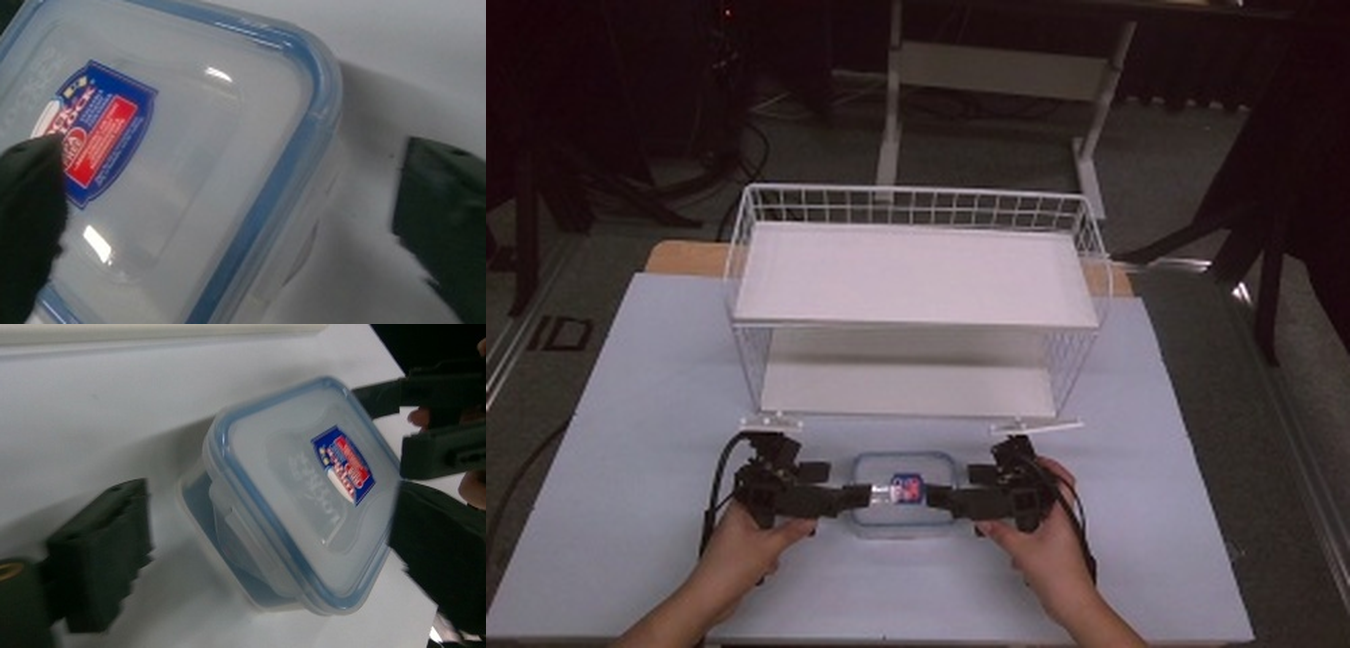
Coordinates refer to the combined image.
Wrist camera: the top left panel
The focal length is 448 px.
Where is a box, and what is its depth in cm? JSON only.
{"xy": [150, 173], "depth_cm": 10.8}
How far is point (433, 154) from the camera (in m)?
0.080
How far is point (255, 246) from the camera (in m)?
0.093
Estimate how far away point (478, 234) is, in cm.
6.7
